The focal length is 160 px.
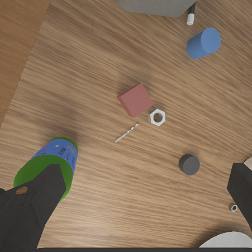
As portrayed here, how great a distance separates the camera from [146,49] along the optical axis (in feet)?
0.85

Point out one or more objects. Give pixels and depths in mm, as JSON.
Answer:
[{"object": "block", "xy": [135, 100], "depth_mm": 232}, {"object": "cylinder", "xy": [203, 43], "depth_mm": 236}, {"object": "nut", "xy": [160, 118], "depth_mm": 276}, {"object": "cap", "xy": [189, 164], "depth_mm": 291}]

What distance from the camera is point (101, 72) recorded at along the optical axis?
0.25 meters

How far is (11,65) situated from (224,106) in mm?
875

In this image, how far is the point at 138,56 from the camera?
10.21 inches

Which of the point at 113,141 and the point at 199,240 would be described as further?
the point at 199,240

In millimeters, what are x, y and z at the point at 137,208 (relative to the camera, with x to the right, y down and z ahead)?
(22, 151, 301)

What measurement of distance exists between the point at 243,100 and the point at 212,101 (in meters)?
0.08

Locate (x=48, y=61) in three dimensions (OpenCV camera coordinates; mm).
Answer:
(-104, -89, 237)

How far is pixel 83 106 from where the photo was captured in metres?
0.26

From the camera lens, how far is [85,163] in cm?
26.9

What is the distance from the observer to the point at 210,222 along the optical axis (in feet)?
1.14

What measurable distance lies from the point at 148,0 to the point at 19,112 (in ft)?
0.75

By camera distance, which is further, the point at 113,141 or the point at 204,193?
the point at 204,193

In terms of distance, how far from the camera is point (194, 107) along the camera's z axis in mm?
294

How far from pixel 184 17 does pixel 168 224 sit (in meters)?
0.38

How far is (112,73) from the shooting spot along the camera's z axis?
25.6 centimetres
